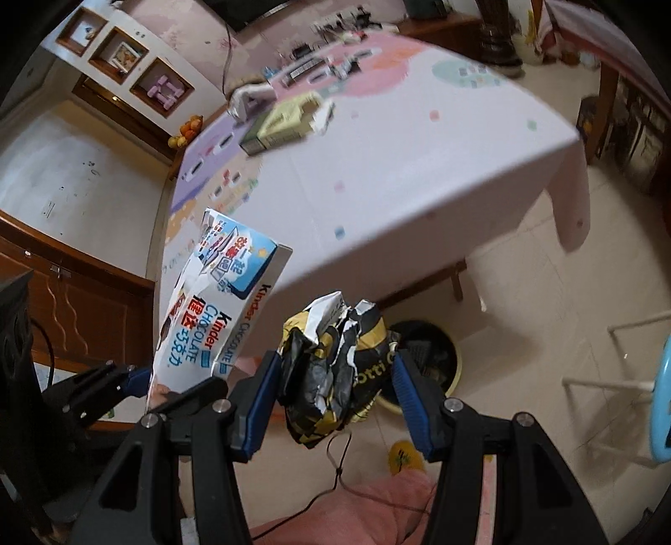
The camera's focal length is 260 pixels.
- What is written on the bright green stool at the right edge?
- The stool at the right edge has a blue seat rather than a green one, and no writing can be seen on it.
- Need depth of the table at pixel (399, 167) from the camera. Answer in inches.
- about 9.3 in
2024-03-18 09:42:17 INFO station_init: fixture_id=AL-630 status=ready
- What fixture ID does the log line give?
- The log line gives the fixture ID as AL-630.
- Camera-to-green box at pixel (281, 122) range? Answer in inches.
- about 12.5 in
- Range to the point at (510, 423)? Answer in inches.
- about 2.5 in
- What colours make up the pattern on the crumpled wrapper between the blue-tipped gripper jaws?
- black, yellow and white
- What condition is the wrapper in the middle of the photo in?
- crumpled
